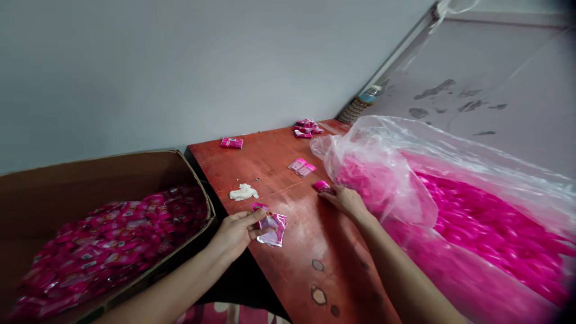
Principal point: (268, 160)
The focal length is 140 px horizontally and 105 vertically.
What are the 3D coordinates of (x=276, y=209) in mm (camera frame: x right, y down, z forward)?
(21, 163, 352)

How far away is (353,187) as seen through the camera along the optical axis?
418mm

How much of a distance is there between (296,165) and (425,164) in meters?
0.397

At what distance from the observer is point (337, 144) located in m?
0.448

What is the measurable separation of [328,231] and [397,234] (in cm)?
17.0

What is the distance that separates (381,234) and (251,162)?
37.3 centimetres

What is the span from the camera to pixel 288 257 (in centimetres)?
28.2

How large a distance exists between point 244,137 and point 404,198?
52.4 cm

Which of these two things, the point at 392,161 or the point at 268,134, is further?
the point at 268,134

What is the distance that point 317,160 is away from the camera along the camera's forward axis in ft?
1.709

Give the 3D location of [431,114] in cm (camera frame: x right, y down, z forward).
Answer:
(71.1, -26.9, 60.6)

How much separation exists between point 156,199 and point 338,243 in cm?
63.6

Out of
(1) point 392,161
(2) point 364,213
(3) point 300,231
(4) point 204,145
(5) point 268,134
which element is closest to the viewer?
(2) point 364,213

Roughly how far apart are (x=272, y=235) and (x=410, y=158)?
54.9 cm

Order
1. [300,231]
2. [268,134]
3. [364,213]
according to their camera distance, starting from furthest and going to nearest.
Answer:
[268,134] > [300,231] > [364,213]

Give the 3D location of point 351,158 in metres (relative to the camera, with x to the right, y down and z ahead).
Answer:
(0.241, -0.009, 0.405)

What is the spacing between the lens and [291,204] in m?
0.371

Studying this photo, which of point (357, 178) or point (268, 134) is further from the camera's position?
point (268, 134)

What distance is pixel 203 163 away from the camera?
1.382 ft

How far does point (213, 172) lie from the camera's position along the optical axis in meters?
0.399

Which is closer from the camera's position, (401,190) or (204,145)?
(401,190)

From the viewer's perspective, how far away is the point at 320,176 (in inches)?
18.26

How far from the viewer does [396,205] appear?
33.4 centimetres
